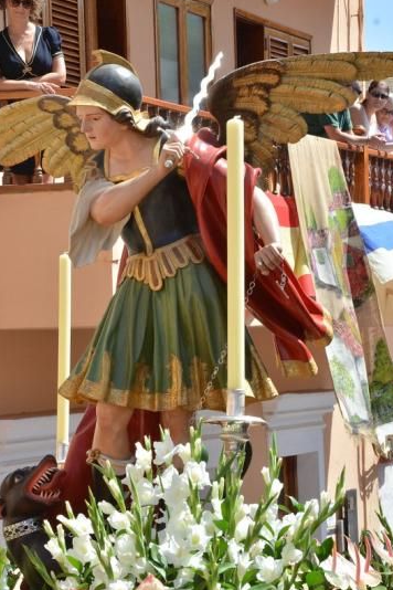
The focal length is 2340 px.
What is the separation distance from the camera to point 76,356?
1447 centimetres

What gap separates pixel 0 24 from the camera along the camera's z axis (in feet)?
44.5

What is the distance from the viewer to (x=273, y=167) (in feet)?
25.5

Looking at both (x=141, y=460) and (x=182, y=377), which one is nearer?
(x=141, y=460)

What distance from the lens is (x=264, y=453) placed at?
683 inches

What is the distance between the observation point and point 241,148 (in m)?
5.76

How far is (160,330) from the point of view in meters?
7.06

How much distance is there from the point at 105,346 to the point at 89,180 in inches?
22.2

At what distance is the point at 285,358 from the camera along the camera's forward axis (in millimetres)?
7178

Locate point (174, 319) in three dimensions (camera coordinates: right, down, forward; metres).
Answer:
(-0.06, 0.07, 7.04)

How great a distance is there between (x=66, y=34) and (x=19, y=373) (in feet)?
7.76

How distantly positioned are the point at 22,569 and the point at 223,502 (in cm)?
159

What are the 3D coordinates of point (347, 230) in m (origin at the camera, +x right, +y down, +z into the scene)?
(0.95, -0.41, 14.73)

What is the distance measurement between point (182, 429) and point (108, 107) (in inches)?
38.8

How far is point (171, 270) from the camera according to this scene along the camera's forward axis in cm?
714

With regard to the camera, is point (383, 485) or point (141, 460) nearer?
point (141, 460)

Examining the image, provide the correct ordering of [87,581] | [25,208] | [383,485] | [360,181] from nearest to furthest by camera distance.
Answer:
1. [87,581]
2. [25,208]
3. [360,181]
4. [383,485]

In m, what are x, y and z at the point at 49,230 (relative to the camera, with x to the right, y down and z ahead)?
(-0.78, -0.34, 12.45)

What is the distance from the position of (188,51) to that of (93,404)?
9329mm

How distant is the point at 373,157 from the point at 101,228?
8.78 m

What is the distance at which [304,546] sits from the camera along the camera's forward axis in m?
4.78

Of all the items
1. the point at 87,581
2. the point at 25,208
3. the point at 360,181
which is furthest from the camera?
the point at 360,181

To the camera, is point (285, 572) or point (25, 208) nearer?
point (285, 572)
